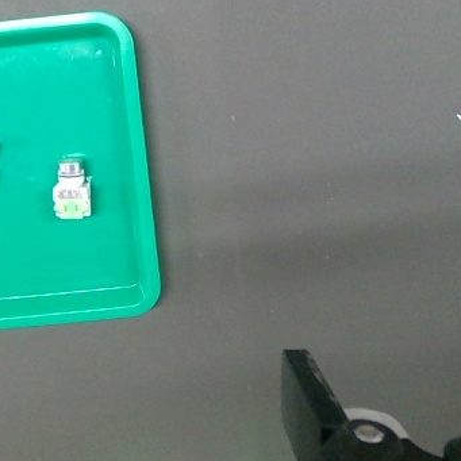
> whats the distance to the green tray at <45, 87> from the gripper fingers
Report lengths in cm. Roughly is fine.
45 cm
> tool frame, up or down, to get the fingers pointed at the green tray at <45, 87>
up
